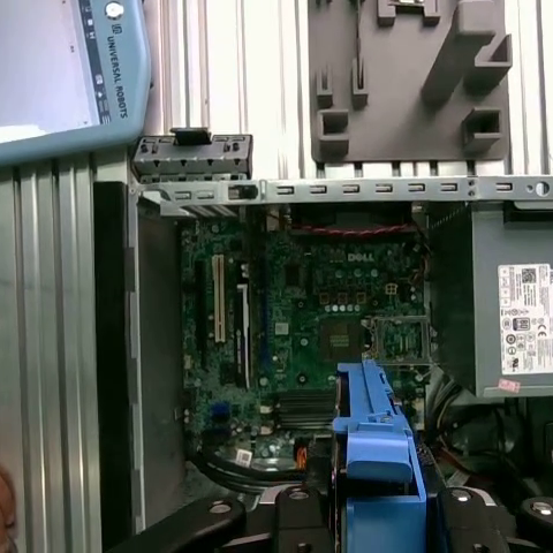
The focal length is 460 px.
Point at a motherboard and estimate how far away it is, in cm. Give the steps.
Location: (286, 302)
Edge pixels: (183, 342), (430, 336)
Apparent size = √((430 - 183)² + (342 - 336)²) = 247 px
Actual size ≈ 24.4 cm
Distance = focal length · actual size / apparent size = 460 · 24.4 / 247 = 45.4 cm
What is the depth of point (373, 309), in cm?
46.0
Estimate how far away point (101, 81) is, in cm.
44.1
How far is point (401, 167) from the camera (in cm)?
47.7
